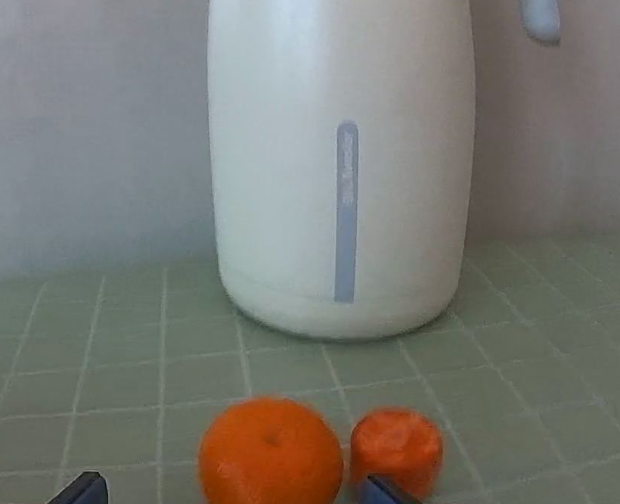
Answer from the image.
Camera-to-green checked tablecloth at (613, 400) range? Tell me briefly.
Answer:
Approximately 218 mm.
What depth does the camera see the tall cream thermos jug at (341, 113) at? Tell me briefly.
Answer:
220 mm or so.
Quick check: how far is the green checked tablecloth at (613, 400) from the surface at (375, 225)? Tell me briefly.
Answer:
Somewhere around 130 mm.
